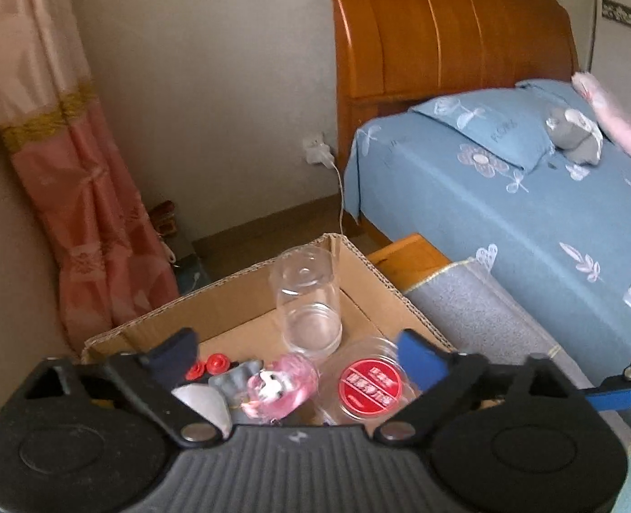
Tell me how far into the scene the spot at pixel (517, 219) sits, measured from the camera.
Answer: ~61.3 centimeters
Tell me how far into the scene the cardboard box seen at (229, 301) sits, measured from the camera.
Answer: ~28.8 centimeters
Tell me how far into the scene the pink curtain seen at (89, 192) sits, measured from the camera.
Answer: ~57.6 centimeters
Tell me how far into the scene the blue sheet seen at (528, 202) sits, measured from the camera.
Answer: ~65.4 centimeters
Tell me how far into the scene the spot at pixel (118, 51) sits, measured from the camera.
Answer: ~66.2 centimeters
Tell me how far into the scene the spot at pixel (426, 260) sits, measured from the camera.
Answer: ~38.6 centimeters
